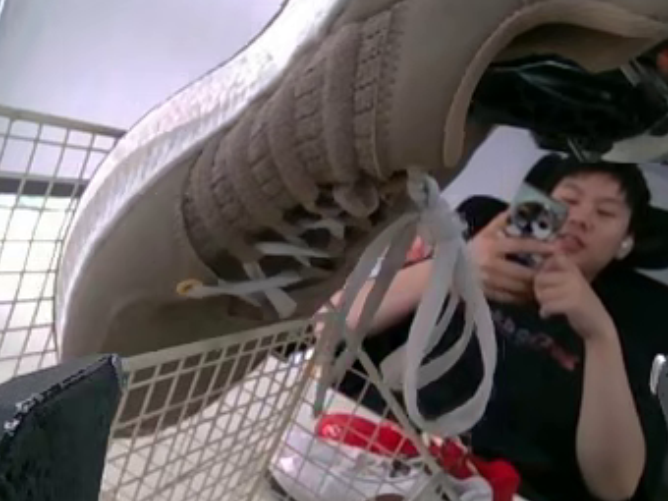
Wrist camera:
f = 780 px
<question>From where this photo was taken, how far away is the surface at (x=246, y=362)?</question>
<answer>25.4cm</answer>
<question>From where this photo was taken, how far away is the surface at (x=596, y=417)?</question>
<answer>96.9cm</answer>
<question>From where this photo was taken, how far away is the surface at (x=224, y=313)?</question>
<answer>25.3cm</answer>
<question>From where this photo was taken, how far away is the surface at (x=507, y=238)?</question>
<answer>93.9cm</answer>
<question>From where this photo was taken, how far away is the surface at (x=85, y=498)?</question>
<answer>8.5cm</answer>
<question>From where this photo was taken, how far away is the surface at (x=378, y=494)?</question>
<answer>52.1cm</answer>
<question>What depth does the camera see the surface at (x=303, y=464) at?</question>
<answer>51.5cm</answer>
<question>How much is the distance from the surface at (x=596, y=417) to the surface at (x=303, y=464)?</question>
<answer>57.8cm</answer>
